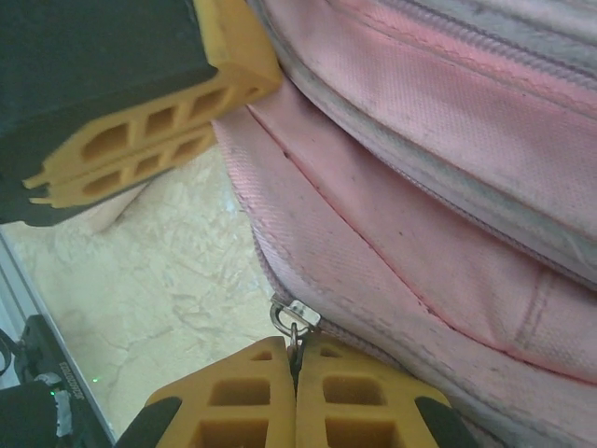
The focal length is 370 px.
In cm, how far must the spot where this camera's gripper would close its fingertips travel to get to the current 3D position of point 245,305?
12.8

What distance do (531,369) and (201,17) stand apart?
0.327ft

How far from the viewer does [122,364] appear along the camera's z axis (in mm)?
287

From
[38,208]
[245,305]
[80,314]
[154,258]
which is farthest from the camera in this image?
[80,314]

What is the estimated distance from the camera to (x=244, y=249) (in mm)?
220

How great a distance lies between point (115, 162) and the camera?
7.4 centimetres

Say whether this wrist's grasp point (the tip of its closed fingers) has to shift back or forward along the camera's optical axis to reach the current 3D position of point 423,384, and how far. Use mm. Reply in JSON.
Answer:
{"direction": "back", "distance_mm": 26}

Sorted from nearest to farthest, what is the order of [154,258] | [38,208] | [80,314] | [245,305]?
[38,208]
[245,305]
[154,258]
[80,314]

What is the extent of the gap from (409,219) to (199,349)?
0.621ft

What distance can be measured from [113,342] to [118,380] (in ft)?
0.099

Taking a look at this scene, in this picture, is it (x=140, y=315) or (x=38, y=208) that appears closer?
(x=38, y=208)

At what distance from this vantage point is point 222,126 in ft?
0.283

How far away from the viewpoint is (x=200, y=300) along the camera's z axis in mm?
240

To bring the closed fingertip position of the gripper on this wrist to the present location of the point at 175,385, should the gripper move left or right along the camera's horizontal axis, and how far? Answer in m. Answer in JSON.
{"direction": "left", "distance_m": 0.023}

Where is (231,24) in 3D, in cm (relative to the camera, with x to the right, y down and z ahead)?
(-1.2, -3.8, 7.1)

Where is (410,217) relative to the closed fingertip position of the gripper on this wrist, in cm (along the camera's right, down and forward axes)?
(2.9, -3.5, 0.2)

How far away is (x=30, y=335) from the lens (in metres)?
0.369

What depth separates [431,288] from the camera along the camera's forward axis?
0.088 m

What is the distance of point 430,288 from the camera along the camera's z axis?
0.087m

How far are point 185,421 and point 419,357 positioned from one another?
0.048 meters

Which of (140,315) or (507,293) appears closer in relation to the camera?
(507,293)

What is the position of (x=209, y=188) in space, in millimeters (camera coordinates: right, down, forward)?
(-57, -22, 241)

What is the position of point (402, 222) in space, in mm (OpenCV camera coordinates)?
(27, 0, 95)

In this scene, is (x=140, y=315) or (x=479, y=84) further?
(x=140, y=315)

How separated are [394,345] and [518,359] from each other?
0.100 feet

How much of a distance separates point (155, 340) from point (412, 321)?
0.233 metres

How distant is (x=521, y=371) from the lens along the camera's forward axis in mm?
80
